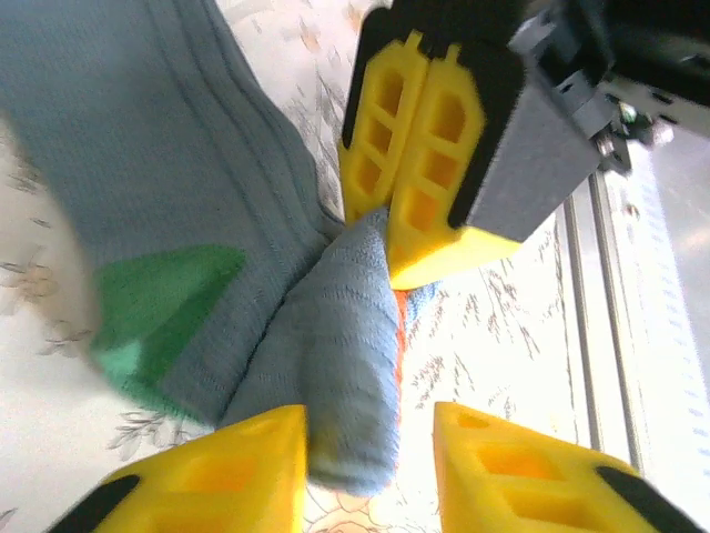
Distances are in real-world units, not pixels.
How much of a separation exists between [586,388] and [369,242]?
162 millimetres

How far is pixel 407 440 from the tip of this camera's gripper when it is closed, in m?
0.067

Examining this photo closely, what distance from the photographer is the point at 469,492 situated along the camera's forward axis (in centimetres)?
6.0

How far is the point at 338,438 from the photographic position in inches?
3.61

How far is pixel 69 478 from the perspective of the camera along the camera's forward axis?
0.340ft

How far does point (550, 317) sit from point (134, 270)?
0.190 metres

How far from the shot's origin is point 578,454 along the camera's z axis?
6.7 cm

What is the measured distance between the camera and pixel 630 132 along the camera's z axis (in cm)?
33.1

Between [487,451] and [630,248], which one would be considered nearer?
[487,451]

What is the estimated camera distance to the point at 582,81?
103 mm

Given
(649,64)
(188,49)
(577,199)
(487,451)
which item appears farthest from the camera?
(577,199)

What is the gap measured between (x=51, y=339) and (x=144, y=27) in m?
0.116

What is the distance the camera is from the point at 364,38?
11.3 centimetres

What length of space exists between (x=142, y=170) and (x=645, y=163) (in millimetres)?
368

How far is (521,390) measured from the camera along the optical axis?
19.1 cm

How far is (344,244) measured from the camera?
0.117m

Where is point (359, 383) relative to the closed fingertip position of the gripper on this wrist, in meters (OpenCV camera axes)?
(-0.002, -0.008, 0.003)

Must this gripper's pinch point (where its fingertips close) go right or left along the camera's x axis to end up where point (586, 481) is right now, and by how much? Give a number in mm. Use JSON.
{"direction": "right", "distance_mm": 30}

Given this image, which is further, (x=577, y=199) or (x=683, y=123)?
(x=577, y=199)

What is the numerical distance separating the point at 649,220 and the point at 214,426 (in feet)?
1.087

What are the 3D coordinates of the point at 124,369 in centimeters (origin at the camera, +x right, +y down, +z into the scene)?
(-5.9, 2.6, 10.7)

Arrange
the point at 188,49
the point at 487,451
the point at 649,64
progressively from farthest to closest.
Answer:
1. the point at 188,49
2. the point at 649,64
3. the point at 487,451

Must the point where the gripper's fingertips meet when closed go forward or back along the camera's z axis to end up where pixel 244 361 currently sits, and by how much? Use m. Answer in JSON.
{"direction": "forward", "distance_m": 0.018}

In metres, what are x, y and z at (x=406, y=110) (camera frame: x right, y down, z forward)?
(0.012, -0.039, 0.106)

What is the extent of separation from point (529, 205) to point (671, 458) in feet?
0.676

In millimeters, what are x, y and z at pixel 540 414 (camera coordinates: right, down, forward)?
(81, 66, 191)
